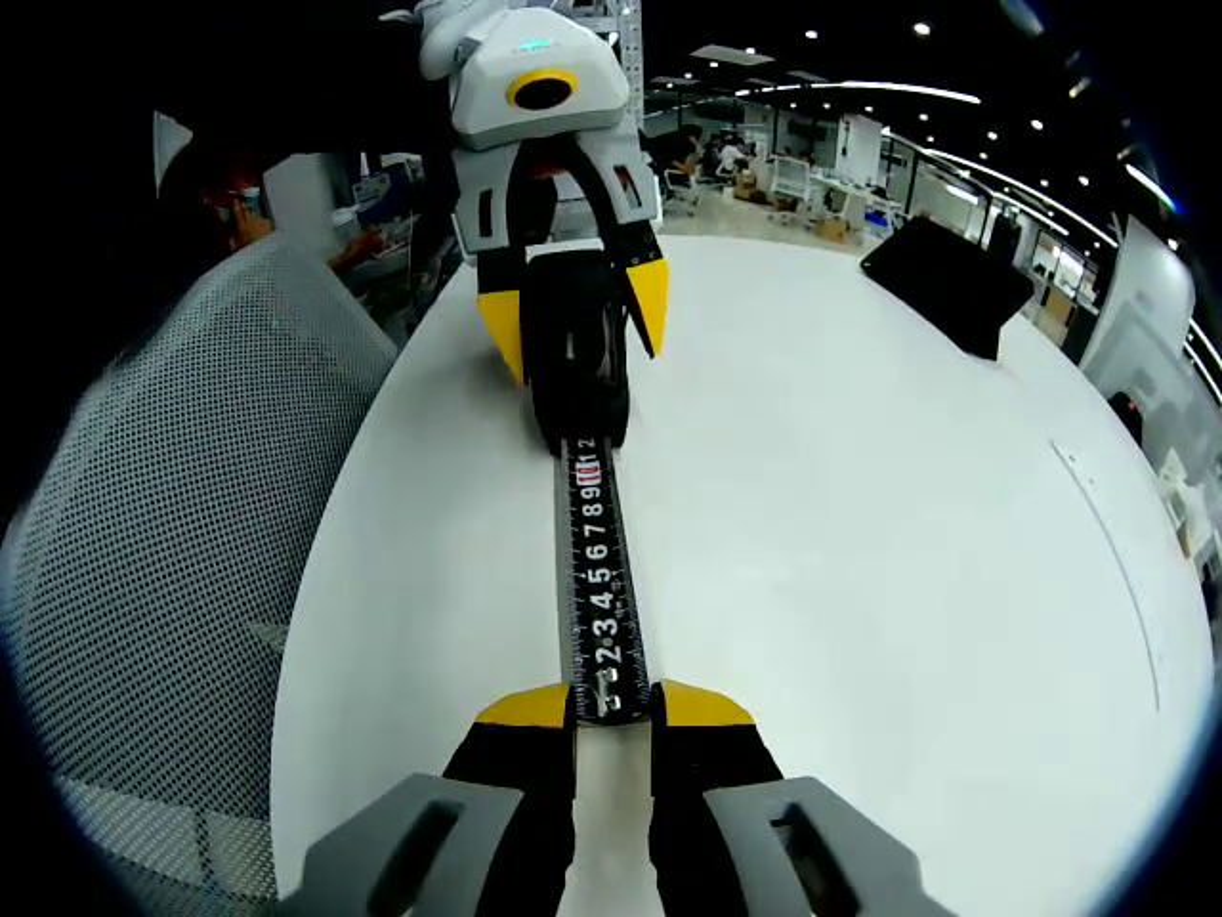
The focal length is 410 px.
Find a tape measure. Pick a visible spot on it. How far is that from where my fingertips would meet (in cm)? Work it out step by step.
Where the fingertips would meet: at (626, 668), depth ≈ 12.5 cm
Tape measure: at (604, 625), depth ≈ 13.1 cm
Forward = object depth - fingertip depth = 13.1 - 12.5 = 0.6 cm
Right of the fingertips ≈ -0.7 cm
Down from the fingertips ≈ -1.4 cm
Straight-line distance = sqrt(forward^2 + right^2 + down^2) = sqrt(0.6^2 + (-0.7)^2 + (-1.4)^2) = 1.7 cm
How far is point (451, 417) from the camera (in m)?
0.23
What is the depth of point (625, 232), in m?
0.17
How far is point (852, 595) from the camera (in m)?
0.15
